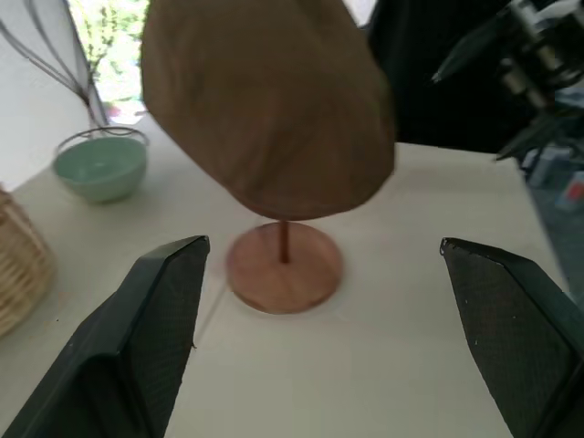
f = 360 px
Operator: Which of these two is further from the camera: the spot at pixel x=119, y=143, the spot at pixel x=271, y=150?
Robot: The spot at pixel x=119, y=143.
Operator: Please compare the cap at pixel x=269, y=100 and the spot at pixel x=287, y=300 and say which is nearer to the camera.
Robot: The cap at pixel x=269, y=100.
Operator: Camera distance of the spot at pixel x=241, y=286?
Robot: 0.391 m.
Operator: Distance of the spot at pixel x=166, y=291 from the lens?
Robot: 0.073 m.
